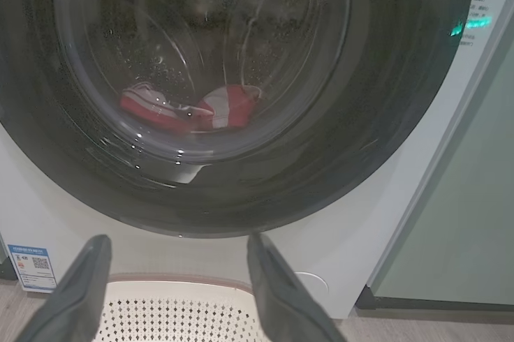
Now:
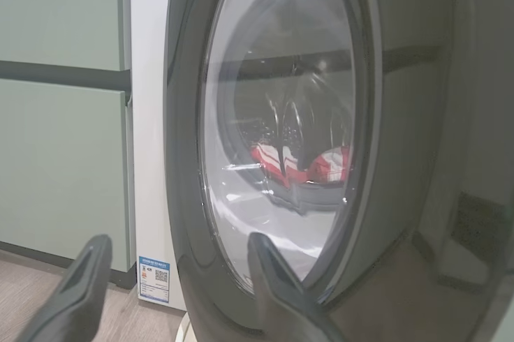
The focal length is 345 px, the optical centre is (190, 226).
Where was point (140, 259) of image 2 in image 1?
[10, 248]
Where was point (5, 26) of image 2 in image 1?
out of view
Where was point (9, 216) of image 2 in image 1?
out of view
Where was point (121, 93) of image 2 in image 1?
out of view
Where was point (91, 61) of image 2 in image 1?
out of view
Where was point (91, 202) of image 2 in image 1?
out of view
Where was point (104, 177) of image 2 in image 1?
out of view
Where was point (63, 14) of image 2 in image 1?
out of view
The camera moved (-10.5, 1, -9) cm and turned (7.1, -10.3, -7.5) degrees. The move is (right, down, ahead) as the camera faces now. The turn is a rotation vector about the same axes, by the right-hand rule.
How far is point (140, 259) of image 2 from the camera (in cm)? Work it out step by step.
In image 1: (10, 248)
Lens distortion: small
Corrected for the turn = (10, 248) rotated by (-7.1, 10.3, 7.5) degrees = (77, 270)
Shift in x = 77 - 140 = -63 px
Pixels from centre = 77 - 190 = -113 px
Depth = (focal length * move right - pixels from centre * move ahead) / shift = (345 * (-10.5) - (-113) * (-9)) / (-63) = (-3622.5 - 1017) / (-63) = -4639.5 / (-63) = 73.6 cm
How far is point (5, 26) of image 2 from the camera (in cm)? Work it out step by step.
In image 1: out of view, so can't triangulate
Depth by eye ~ 57.3 cm
